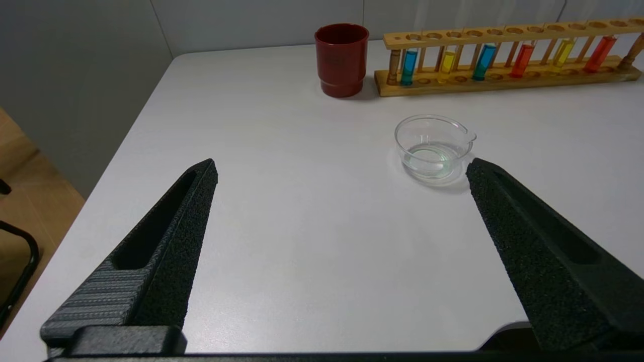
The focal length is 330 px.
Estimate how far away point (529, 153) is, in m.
0.404
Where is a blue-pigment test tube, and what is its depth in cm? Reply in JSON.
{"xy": [488, 51], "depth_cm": 47.3}
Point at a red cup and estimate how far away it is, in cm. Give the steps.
Location: (347, 54)
Endpoints: (342, 23), (342, 97)
Size in the image = 97 - 23 = 74 px
Actual size ~ 11.4 cm
Distance from the camera = focal length * actual size / size in the image = 330 * 11.4 / 74 = 50.8 cm
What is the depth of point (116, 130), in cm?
83.0
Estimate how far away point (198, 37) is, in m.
0.668
